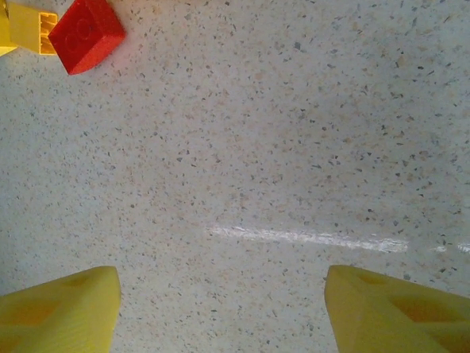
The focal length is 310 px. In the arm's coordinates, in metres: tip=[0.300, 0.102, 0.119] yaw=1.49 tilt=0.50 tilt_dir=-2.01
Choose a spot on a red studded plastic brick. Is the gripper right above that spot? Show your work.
Red studded plastic brick: pixel (90, 30)
Spot straight below the gripper: (304, 175)
Offset right in the image ≈ -0.140 m
Offset up in the image ≈ 0.088 m
Image right, in the arm's axes = (cos(yaw), sin(yaw)) = (cos(1.49), sin(1.49)) = (0.081, 0.997)
Image up, in the arm's axes = (-sin(yaw), cos(yaw)) = (-0.997, 0.081)
Move = offset right × image right + offset up × image up = -0.140 × (0.081, 0.997) + 0.088 × (-0.997, 0.081) = (-0.099, -0.132) m
New position = tip + move = (0.300, 0.102) + (-0.099, -0.132) = (0.201, -0.030) m
Length of the move = √((-0.099)² + (-0.132)²) = 0.165 m
Lined up (within 0.02 m)? 0.165 ≥ 0.02, so no
